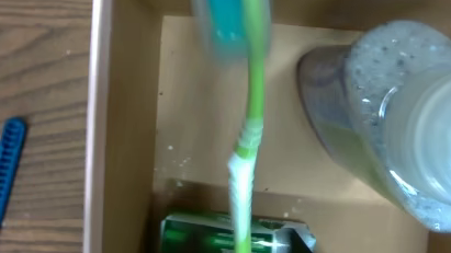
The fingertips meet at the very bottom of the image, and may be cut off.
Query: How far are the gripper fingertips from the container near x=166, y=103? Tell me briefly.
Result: About 5.6 inches straight-line.
